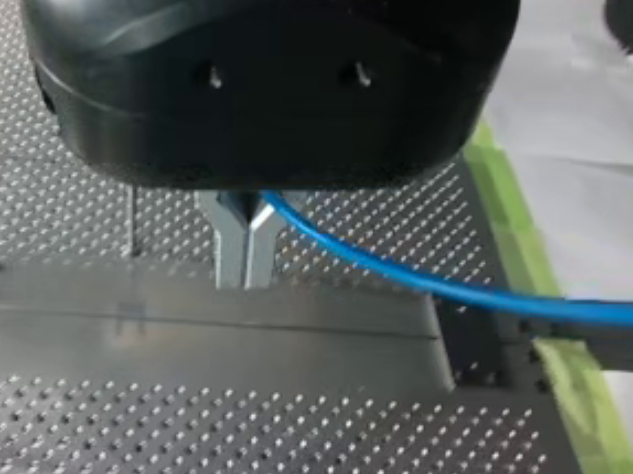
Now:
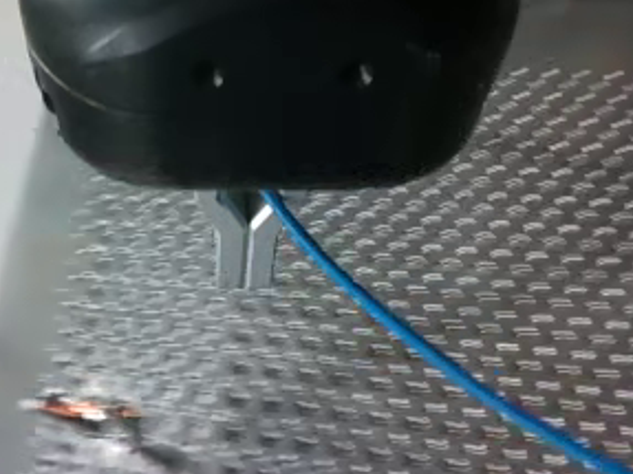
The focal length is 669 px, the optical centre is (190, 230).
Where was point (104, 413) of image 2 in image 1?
out of view
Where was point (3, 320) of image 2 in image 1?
out of view
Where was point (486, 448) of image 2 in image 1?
out of view
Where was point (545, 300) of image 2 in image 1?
out of view
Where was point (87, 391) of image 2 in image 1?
out of view
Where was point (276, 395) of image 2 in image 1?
out of view
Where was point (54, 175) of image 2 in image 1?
out of view
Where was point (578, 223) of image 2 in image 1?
out of view
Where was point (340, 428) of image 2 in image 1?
out of view
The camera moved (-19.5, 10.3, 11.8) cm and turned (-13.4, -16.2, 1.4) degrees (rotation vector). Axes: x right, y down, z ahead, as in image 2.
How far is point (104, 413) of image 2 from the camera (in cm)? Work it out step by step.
Match in image 1: out of view, so can't triangulate
Depth by eye ≈ 40.8 cm
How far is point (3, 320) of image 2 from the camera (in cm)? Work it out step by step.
Match in image 1: out of view, so can't triangulate
Depth by eye ≈ 44.8 cm
